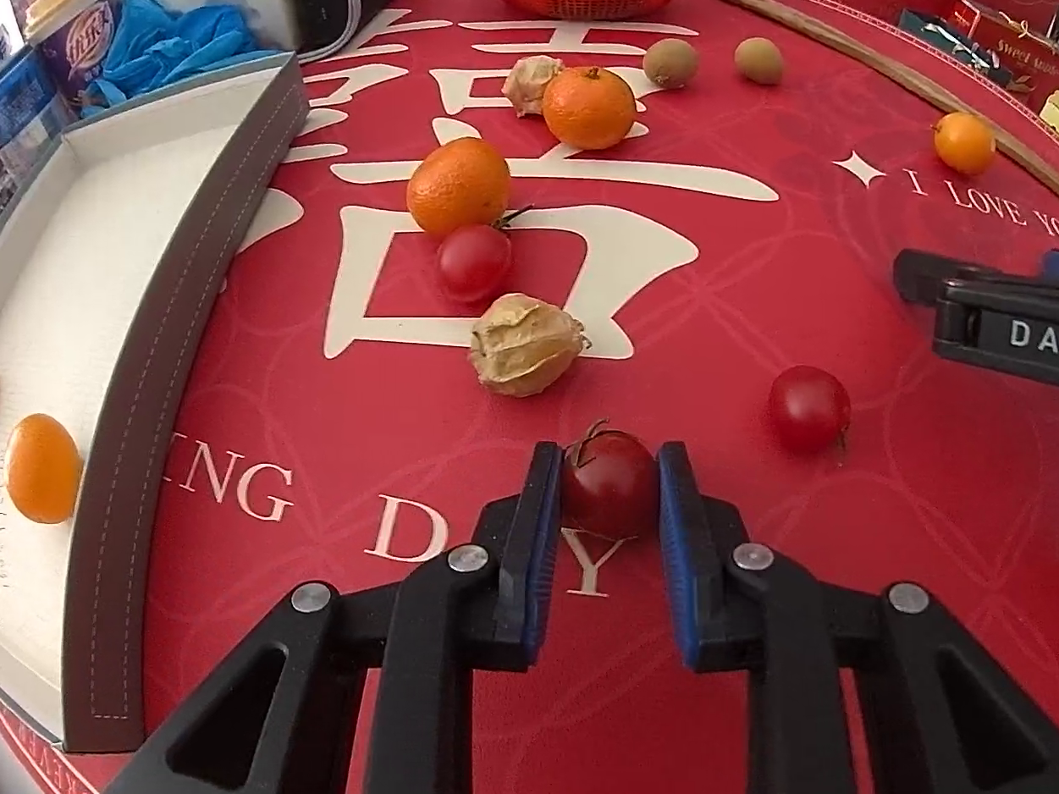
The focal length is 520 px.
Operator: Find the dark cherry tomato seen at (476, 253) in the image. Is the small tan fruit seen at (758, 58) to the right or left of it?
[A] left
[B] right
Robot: [B] right
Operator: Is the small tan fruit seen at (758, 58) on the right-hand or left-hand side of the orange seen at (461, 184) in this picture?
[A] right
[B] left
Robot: [A] right
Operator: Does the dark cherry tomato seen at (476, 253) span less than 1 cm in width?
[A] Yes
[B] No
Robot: [B] No
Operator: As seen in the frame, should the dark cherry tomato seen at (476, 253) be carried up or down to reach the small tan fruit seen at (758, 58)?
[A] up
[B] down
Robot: [A] up
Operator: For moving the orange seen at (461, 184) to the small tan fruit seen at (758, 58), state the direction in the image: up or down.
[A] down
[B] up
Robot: [B] up
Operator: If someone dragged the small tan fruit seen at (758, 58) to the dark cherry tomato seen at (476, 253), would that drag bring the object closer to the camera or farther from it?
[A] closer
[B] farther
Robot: [A] closer
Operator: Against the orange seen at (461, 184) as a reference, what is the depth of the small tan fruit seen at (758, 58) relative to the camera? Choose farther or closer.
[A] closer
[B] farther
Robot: [B] farther
